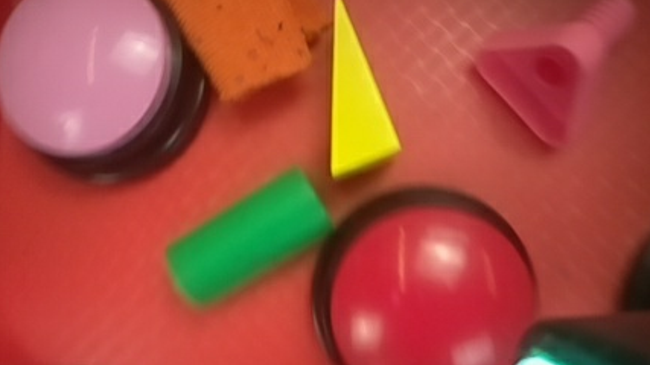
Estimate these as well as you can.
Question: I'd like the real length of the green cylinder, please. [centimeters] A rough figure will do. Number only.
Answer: 6

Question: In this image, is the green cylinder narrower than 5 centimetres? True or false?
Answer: True

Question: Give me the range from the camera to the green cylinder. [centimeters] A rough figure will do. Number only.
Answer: 18

